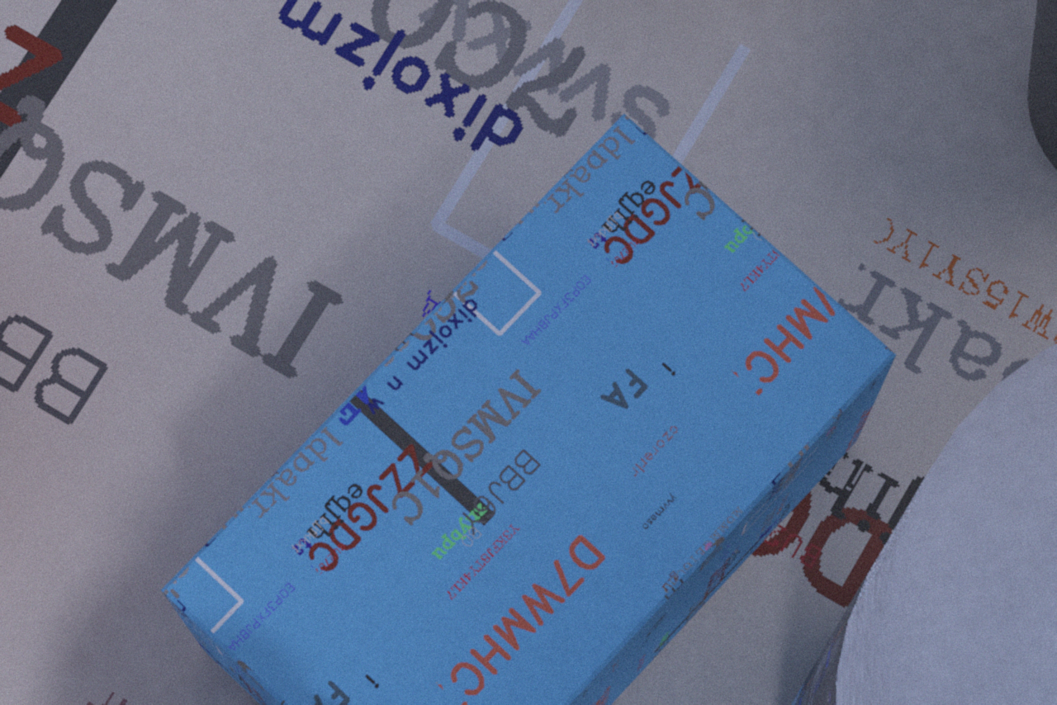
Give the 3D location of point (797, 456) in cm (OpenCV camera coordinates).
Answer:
(4.8, 1.8, 57.3)

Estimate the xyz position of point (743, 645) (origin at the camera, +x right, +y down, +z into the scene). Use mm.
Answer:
(43, 59, 641)

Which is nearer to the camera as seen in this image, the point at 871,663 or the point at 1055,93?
the point at 871,663

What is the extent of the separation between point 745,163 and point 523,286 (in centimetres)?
10.0

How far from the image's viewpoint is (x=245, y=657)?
0.564m

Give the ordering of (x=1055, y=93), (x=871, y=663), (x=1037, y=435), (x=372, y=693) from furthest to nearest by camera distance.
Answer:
1. (x=1055, y=93)
2. (x=372, y=693)
3. (x=871, y=663)
4. (x=1037, y=435)

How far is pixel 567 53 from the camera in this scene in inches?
26.40

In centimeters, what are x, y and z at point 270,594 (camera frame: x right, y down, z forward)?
(-4.6, 4.3, 56.7)

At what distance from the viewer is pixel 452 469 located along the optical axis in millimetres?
572

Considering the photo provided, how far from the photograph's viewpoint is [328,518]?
570 millimetres

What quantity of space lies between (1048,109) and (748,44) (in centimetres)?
6.9

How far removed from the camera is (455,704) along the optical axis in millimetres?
562

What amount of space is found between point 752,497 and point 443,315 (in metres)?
0.065

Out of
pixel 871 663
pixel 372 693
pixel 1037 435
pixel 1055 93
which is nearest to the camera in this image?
pixel 1037 435

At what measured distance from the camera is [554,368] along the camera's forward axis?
57.6 cm

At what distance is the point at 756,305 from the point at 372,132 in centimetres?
12.0

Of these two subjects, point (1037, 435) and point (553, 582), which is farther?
point (553, 582)

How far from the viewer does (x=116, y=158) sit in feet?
2.184

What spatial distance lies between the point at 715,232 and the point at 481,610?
81mm

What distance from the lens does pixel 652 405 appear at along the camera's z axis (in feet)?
1.885

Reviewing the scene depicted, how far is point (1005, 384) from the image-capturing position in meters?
0.414

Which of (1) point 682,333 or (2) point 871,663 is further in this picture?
(1) point 682,333

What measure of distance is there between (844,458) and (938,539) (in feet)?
0.813
